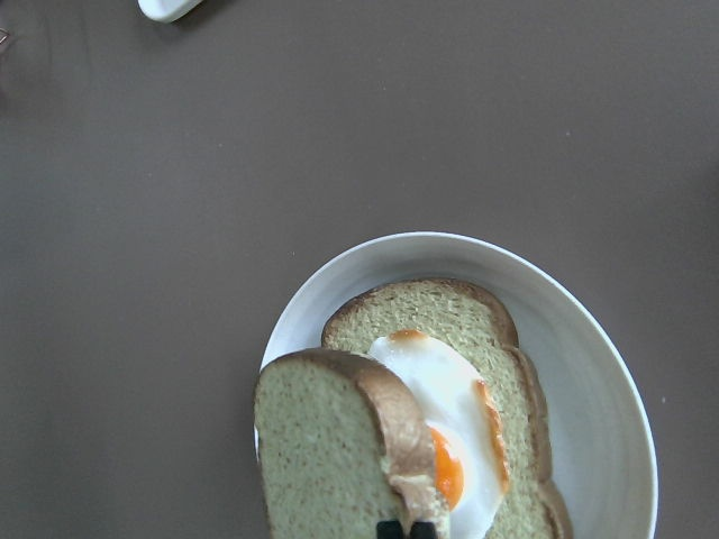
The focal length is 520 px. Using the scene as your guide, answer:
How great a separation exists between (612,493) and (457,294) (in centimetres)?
10.4

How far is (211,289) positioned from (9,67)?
0.364 m

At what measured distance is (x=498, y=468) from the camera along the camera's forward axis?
22.1 cm

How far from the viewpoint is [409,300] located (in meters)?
0.252

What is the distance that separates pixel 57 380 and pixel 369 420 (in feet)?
1.324

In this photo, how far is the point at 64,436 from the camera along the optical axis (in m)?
0.445

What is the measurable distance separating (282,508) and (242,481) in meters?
0.167

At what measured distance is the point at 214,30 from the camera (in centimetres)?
36.2

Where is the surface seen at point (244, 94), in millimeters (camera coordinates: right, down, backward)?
(-77, -115, -345)

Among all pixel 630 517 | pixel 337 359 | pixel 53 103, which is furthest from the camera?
pixel 53 103

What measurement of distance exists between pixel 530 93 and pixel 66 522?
48.5 centimetres

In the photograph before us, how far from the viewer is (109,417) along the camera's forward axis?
0.412m

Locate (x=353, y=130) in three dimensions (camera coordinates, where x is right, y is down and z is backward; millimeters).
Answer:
(-4, -79, -299)

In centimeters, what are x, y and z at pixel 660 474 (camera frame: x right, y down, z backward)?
(12.5, 8.6, -21.6)

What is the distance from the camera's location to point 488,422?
22.2cm

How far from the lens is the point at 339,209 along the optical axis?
0.995 ft

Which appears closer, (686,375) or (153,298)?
(686,375)

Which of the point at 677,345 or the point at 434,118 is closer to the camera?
the point at 677,345

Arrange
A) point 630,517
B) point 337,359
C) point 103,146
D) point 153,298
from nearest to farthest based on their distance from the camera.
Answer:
point 337,359
point 630,517
point 153,298
point 103,146

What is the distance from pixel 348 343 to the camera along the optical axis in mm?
270

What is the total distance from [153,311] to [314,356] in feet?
0.827

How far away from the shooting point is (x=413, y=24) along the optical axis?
281 mm

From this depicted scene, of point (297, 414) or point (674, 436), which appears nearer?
point (297, 414)
